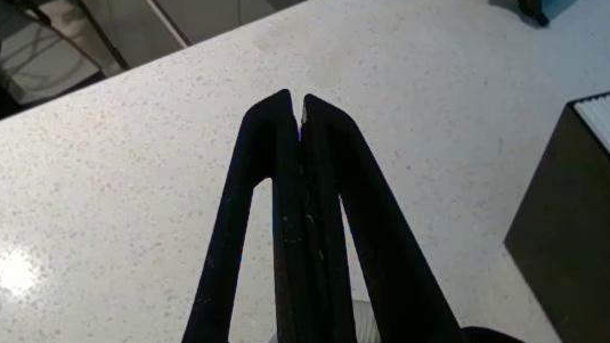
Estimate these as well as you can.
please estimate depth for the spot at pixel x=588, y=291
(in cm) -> 47.4 cm from the camera.
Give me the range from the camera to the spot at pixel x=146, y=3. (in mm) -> It's roughly 1343 mm from the lens.
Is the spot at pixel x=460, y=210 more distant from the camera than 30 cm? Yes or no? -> Yes.
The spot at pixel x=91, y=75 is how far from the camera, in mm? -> 1490 mm.
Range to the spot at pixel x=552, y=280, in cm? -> About 51.0 cm from the camera.
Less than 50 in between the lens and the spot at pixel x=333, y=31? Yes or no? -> Yes.
